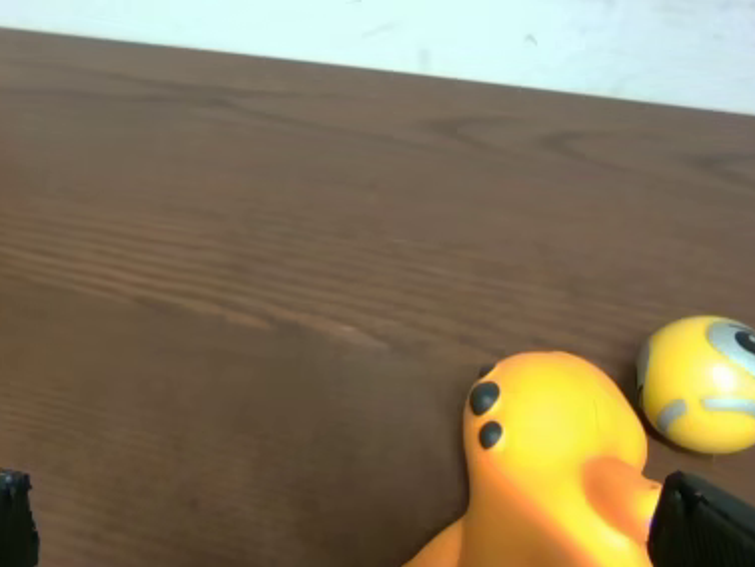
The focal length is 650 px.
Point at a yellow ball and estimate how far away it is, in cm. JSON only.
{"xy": [710, 366], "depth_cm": 25.5}
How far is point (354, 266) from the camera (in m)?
0.38
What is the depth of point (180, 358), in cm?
31.9
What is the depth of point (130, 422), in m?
0.29
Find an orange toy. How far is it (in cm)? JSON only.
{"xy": [540, 558], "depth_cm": 18.8}
